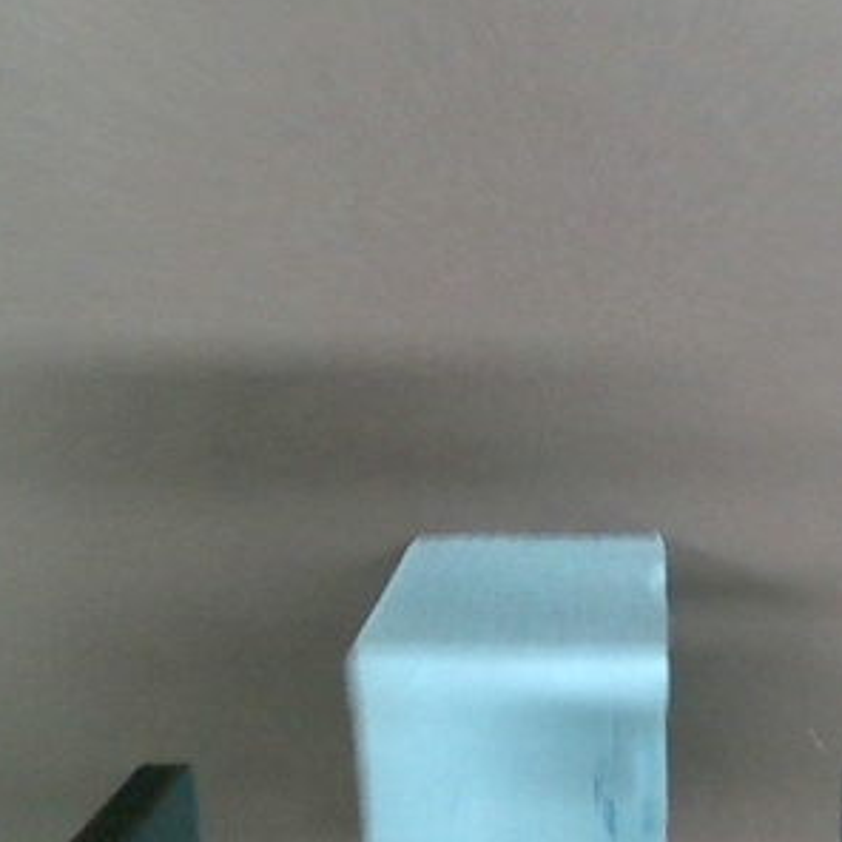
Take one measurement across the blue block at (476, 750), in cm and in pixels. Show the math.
True size ≈ 4.4 cm
Opposite edges: (356, 750), (667, 750)
Apparent size = 667 − 356 = 311 px
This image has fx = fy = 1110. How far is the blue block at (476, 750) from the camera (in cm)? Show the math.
Depth = focal length × true size ÷ apparent size = 1110 × 4.4 ÷ 311 = 15.7 cm
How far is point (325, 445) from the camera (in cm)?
23.5
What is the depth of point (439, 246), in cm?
22.4
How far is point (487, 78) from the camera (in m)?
0.216
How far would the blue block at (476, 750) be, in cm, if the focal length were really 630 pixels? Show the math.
Depth = focal length × true size ÷ apparent size = 630 × 4.4 ÷ 311 = 8.9 cm
